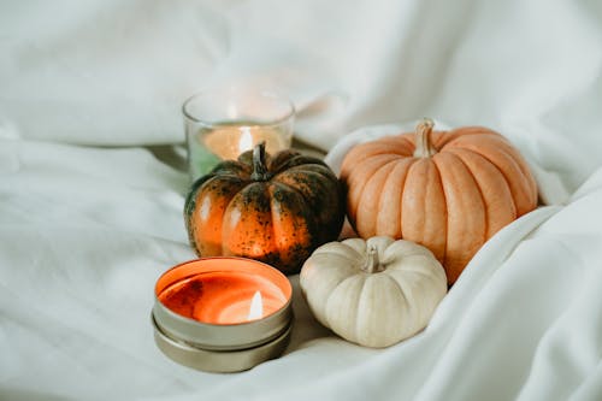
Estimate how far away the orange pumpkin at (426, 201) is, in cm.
57.6
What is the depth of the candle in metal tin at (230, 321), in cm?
52.3
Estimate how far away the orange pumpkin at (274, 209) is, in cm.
57.5
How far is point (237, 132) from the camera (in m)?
0.685
